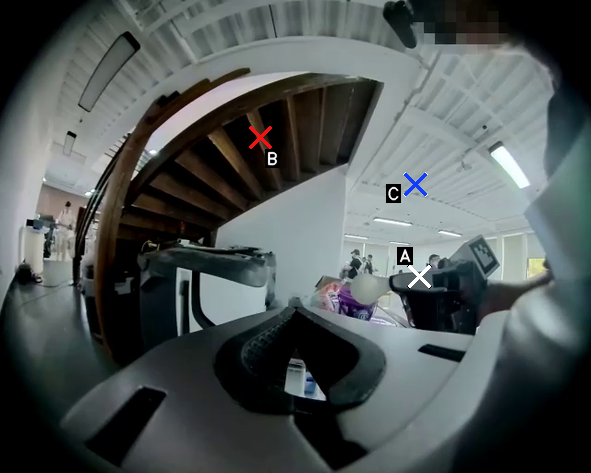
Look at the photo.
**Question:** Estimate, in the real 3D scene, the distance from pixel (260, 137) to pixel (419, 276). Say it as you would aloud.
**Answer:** one hundred twenty-two centimetres

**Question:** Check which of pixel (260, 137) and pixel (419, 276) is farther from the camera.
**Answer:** pixel (260, 137)

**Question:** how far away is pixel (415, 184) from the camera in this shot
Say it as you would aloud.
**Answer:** two hundred one centimetres

